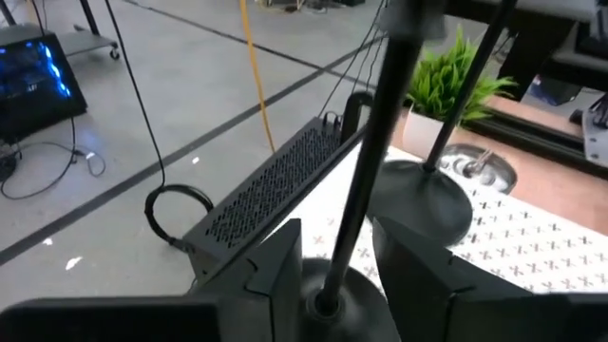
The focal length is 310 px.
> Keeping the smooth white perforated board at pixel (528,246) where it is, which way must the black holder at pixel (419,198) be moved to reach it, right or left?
Right.
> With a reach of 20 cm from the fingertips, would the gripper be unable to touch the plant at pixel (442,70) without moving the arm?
Yes.
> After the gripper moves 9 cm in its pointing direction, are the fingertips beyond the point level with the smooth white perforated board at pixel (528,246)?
Yes.
